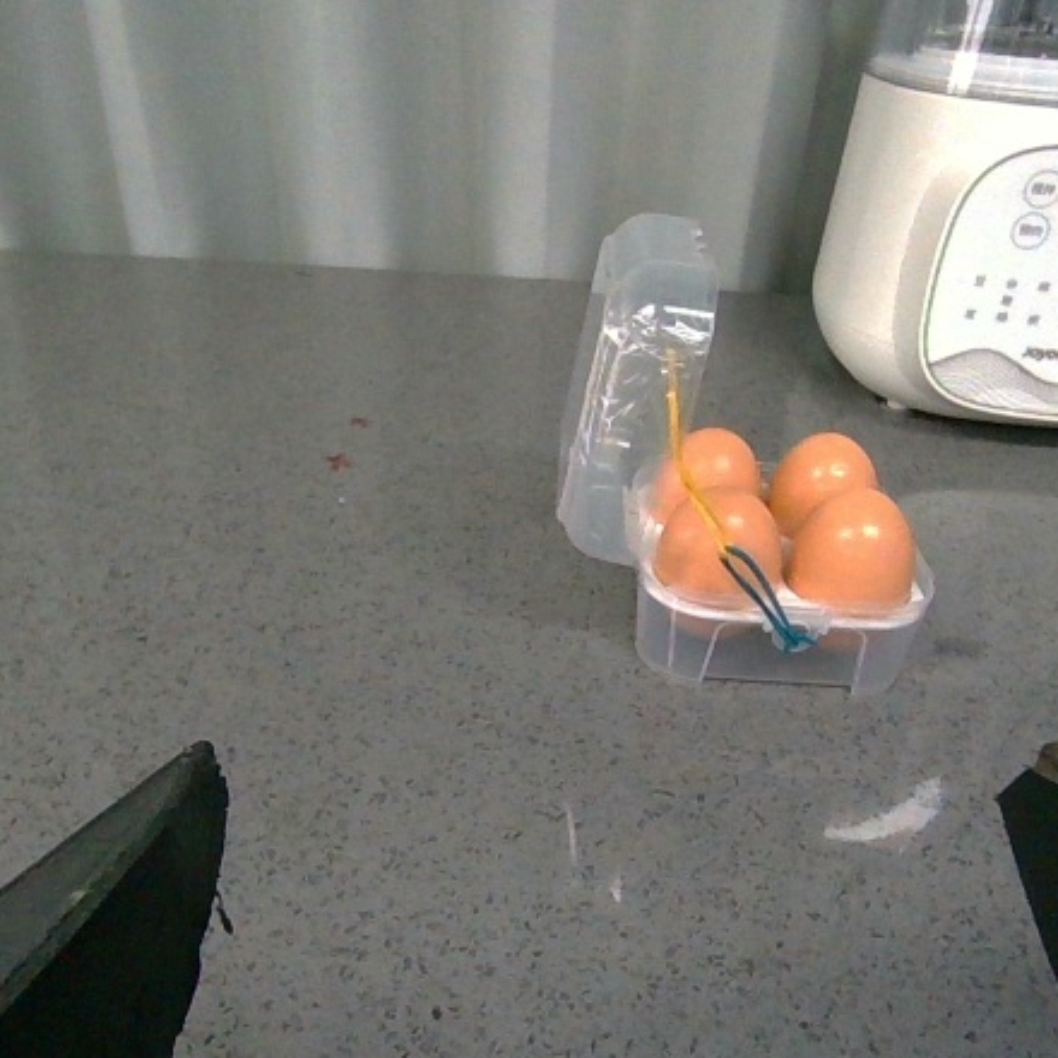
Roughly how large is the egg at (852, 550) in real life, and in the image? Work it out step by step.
Real size: about 4.0 cm
Edge pixels: (789, 550), (914, 550)
Size in the image = 914 - 789 = 125 px
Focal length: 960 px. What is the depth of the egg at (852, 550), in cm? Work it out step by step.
Distance = focal length * real size / size in the image = 960 * 4.0 / 125 = 30.7 cm
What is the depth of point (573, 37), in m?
0.67
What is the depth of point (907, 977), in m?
0.23
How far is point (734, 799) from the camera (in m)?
0.28
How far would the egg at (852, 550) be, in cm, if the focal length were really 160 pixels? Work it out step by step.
Distance = focal length * real size / size in the image = 160 * 4.0 / 125 = 5.1 cm
